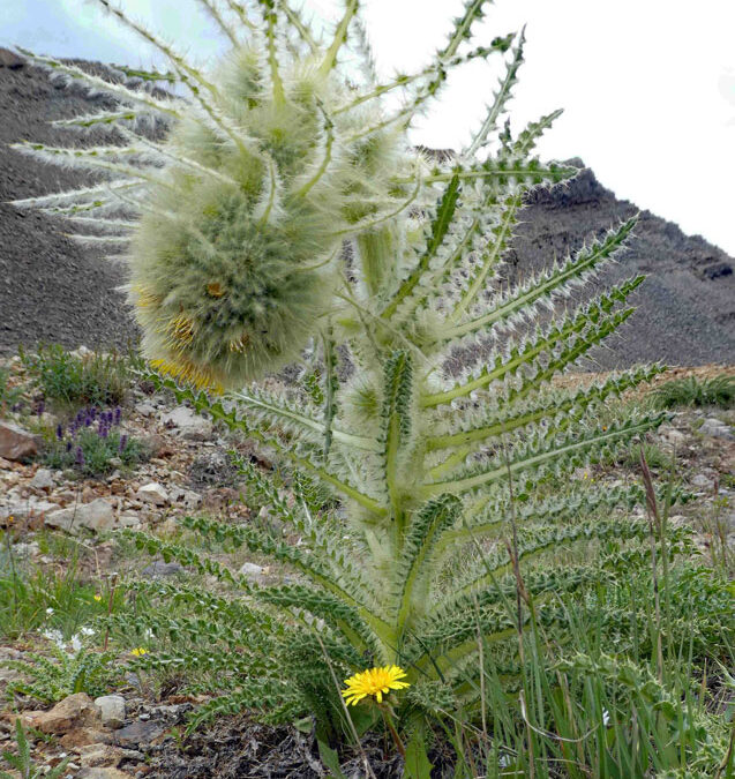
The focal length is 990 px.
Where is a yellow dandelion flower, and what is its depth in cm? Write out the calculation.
Pixel: (374, 683)
Edges: (342, 693), (405, 673)
Size in the image = √((405 − 342)² + (693 − 673)²) = 66 px
Real size ≈ 4.1 cm
Distance = focal length × real size / size in the image = 990 × 4.1 / 66 = 61.5 cm
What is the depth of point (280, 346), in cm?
61.4
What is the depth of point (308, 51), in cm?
63.4
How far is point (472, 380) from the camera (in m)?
0.660
